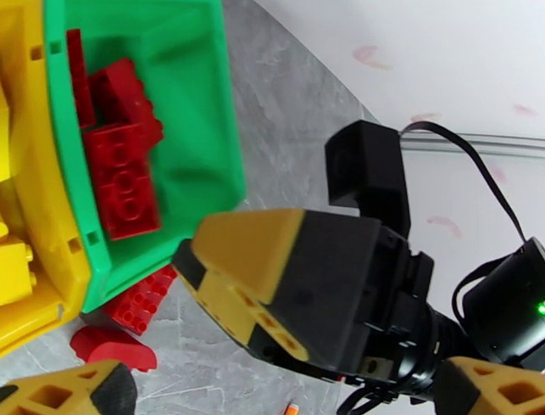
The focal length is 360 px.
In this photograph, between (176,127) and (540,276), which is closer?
(540,276)

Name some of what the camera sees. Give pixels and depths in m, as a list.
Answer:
- loose red bricks (141, 298): 0.241 m
- yellow bin (51, 222): 0.140 m

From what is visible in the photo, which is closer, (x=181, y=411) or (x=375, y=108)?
(x=181, y=411)

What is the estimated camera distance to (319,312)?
4.60 inches

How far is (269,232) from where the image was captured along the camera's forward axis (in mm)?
123

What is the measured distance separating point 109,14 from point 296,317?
0.616 ft

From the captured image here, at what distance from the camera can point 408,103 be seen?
1.803ft

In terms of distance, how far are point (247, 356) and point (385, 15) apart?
0.408 m

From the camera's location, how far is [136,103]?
0.683ft

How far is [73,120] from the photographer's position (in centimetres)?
13.6

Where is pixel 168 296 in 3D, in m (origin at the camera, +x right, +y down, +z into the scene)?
(-0.089, 0.075, 0.289)

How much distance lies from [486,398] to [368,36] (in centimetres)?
40.7

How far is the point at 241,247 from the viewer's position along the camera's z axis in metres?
0.124

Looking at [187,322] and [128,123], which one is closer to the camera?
[128,123]

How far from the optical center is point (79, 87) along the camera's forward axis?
7.22 inches

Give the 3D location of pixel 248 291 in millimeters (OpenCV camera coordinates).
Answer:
(-8, 27, 115)

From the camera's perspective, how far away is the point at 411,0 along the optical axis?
0.287 m

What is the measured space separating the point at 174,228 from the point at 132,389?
0.547ft
